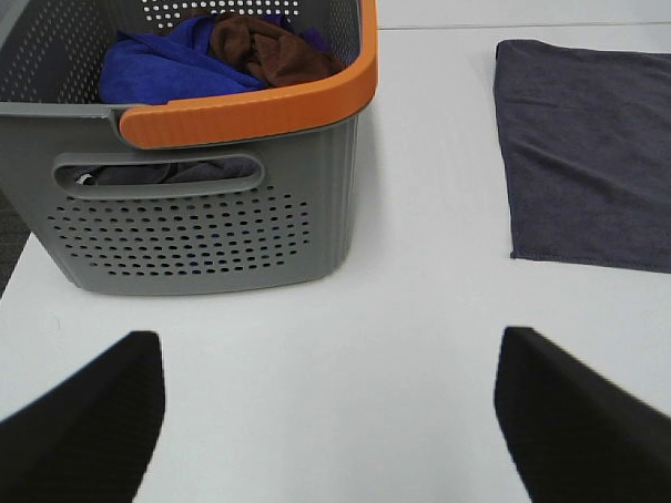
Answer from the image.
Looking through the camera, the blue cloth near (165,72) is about 50.9 centimetres away.
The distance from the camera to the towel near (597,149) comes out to 54.2 centimetres.
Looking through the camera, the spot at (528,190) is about 50.8 centimetres away.
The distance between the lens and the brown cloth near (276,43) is 53.5 centimetres.
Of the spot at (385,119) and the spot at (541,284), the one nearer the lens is the spot at (541,284).
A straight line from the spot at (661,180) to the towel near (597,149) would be 6.3 centimetres long.
